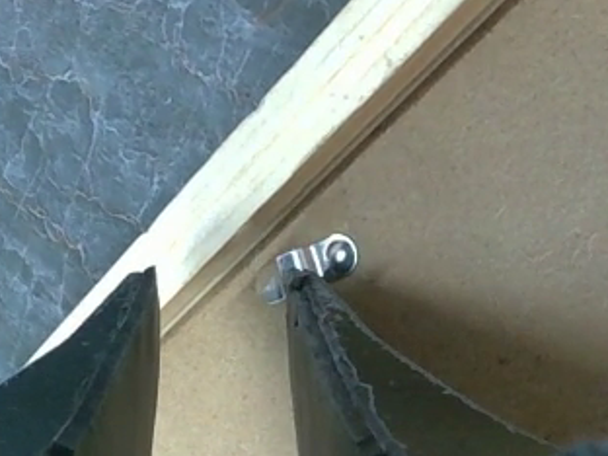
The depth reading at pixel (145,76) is 0.194 m.
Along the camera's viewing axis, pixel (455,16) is 0.131 m out.
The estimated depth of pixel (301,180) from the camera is 0.151 m.
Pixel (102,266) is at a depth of 0.205 m.
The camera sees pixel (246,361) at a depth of 0.166 m.
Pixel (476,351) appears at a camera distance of 0.138 m.
